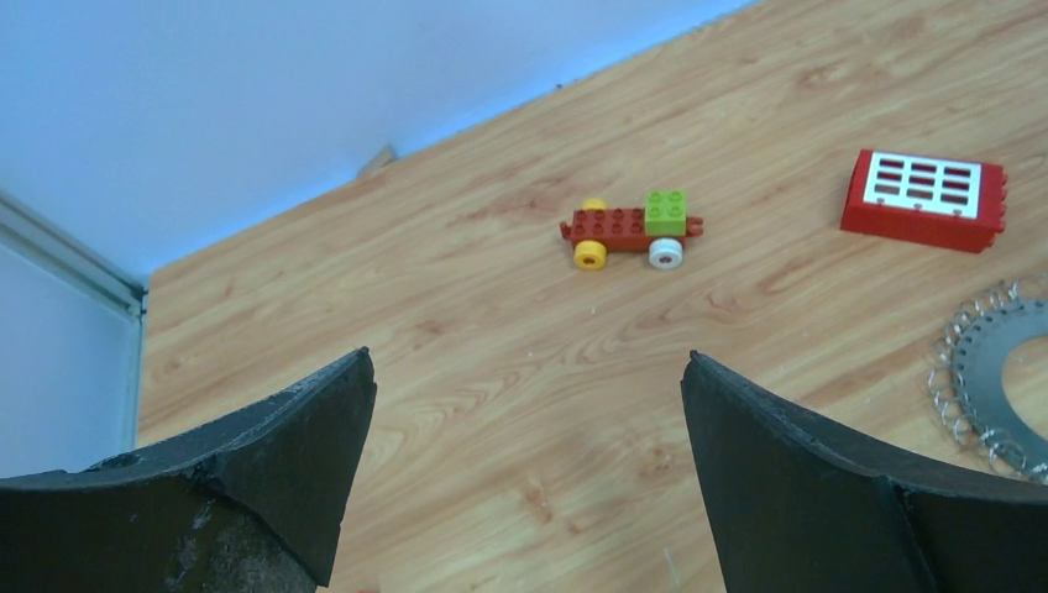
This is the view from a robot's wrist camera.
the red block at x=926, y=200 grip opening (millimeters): 68
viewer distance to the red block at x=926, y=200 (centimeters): 39.4
